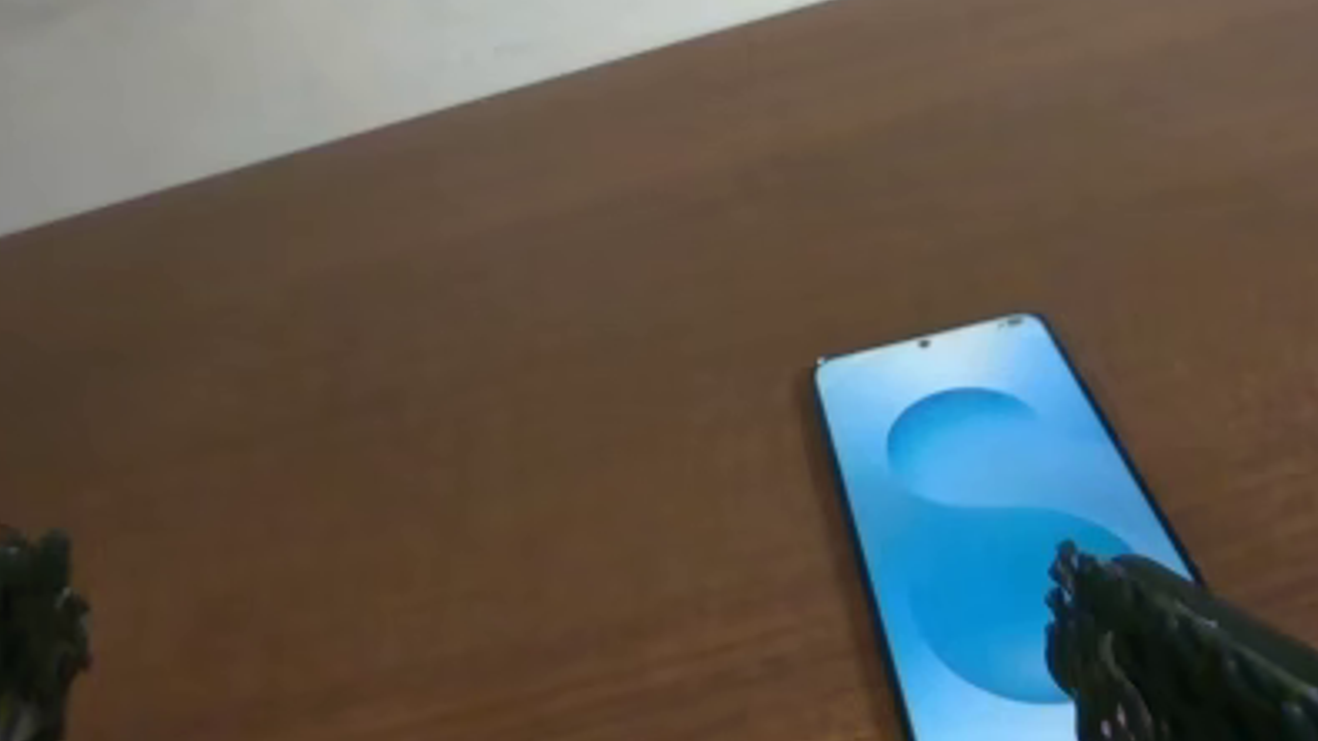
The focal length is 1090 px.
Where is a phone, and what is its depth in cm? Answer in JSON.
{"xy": [975, 452], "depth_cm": 31.0}
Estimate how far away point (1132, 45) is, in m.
0.478
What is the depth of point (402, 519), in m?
0.358
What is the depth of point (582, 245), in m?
0.470
